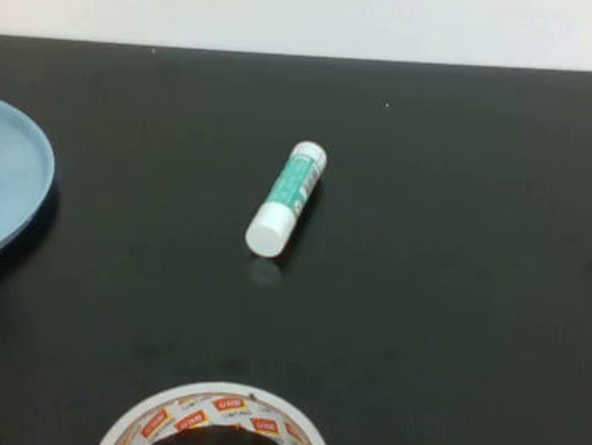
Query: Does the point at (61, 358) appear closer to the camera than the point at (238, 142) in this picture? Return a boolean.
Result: true
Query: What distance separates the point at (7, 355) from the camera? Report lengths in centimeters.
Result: about 44.5 cm
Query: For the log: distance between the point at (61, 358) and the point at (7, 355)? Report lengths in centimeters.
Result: about 2.5 cm
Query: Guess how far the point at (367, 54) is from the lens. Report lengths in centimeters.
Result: about 72.7 cm
